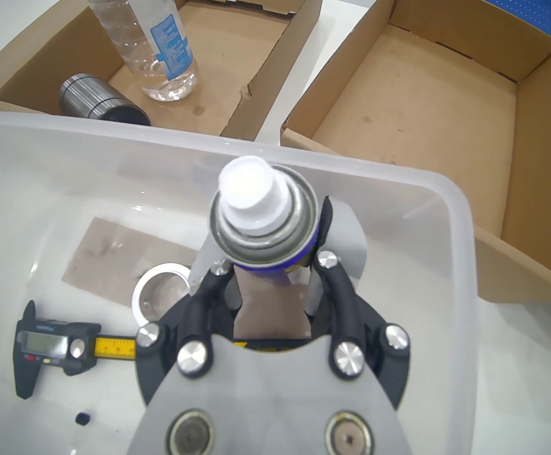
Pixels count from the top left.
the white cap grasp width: 2 centimeters
